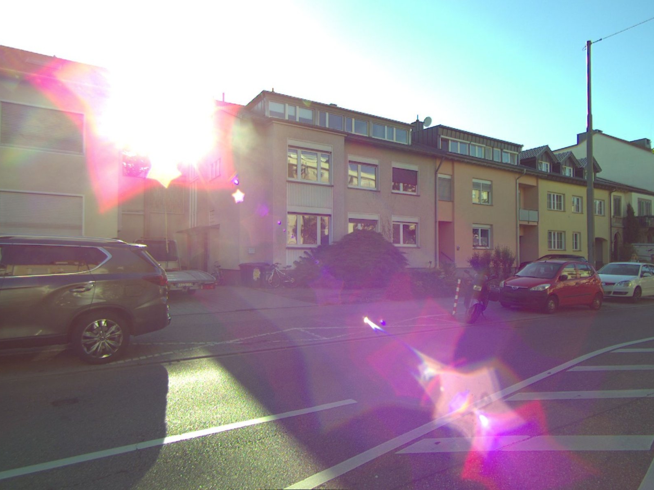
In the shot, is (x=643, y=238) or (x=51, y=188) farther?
(x=643, y=238)

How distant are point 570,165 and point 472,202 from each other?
14854 millimetres

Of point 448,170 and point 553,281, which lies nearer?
point 553,281

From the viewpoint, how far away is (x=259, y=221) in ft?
63.9

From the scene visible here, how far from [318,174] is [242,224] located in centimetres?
459

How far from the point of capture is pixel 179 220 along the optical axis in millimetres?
28195

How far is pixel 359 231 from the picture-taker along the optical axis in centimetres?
2010

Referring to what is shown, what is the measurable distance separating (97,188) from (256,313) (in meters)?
9.92

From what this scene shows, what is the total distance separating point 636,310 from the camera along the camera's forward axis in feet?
40.2

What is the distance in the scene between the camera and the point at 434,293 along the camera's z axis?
15.5m

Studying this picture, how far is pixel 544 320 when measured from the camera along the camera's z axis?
10297 millimetres

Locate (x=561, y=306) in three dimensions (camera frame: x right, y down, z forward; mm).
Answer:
(7370, 1881, 13059)

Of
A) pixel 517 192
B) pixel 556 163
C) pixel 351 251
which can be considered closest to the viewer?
pixel 351 251

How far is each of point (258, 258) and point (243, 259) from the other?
31.0 inches

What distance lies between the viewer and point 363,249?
19.2 meters

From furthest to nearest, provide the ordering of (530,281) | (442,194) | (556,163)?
(556,163)
(442,194)
(530,281)

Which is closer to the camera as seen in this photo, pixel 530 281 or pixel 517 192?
pixel 530 281

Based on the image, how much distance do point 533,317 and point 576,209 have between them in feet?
98.0

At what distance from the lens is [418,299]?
46.0 feet

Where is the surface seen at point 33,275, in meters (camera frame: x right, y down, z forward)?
(-3.98, 0.40, 5.26)

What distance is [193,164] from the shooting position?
24.0 metres

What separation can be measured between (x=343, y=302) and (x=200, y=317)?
4712 millimetres

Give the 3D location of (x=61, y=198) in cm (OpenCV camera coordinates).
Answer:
(-1030, -172, 1508)
